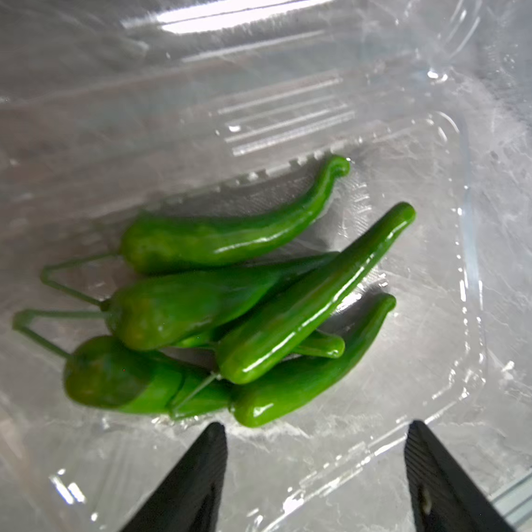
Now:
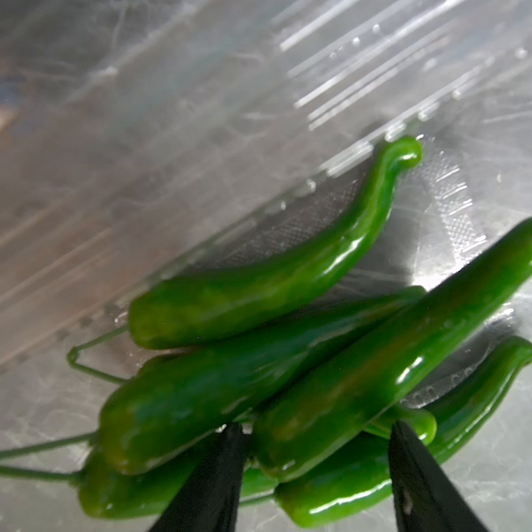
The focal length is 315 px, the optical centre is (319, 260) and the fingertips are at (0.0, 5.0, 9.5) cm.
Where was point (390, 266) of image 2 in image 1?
[317, 239]
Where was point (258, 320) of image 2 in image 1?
[235, 257]
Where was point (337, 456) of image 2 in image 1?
[277, 370]
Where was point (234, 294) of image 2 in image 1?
[224, 233]
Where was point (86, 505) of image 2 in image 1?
[74, 384]
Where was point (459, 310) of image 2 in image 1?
[364, 254]
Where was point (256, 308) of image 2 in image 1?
[241, 246]
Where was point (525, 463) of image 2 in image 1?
[382, 399]
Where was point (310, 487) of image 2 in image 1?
[256, 394]
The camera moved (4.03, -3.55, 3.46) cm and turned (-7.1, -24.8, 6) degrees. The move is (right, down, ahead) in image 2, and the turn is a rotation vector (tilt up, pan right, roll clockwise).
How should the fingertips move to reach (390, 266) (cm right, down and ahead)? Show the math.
Same point in image 1: (317, 239)
Lens distortion: small
Without the rotation = (317, 239) rotated by (7.1, 24.8, -6) degrees = (458, 187)
Parallax in y = 187 - 266 = -79 px
Pixels from centre = 187 - 260 = -73 px
Depth = (focal length * move down - pixels from centre * move ahead) / parallax = (315 * (-3.55) - (-73) * 3.46) / (-79) = (-1118.25 - (-252.58)) / (-79) = -865.67 / (-79) = 11.0 cm
Right of the camera = (x - centre x) * depth / focal length = (390 - 319) * 11.0 / 315 = 2.5 cm
Down from the camera = (y - centre y) * depth / focal length = (266 - 260) * 11.0 / 315 = 0.2 cm
Offset = (right, down, depth) - fingertips = (2.5, 0.2, 11.0) - (0.0, 5.0, 9.5) = (2.5, -4.8, 1.5) cm
Between the fingers? no
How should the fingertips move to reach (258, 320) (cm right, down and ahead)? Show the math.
Same point in image 1: (235, 257)
Lens distortion: small
Without the rotation = (235, 257) rotated by (7.1, 24.8, -6) degrees = (372, 219)
Parallax in x = 372 - 258 = 114 px
Pixels from centre = 372 - 319 = 53 px
Depth = (focal length * move right - pixels from centre * move ahead) / parallax = (315 * 4.03 - 53 * 3.46) / 114 = (1269.45 - 183.38) / 114 = 1086.07 / 114 = 9.5 cm
Right of the camera = (x - centre x) * depth / focal length = (258 - 319) * 9.5 / 315 = -1.8 cm
Down from the camera = (y - centre y) * depth / focal length = (320 - 260) * 9.5 / 315 = 1.8 cm
Offset = (right, down, depth) - fingertips = (-1.8, 1.8, 9.5) - (0.0, 5.0, 9.5) = (-1.8, -3.2, 0.0) cm
Between the fingers? no
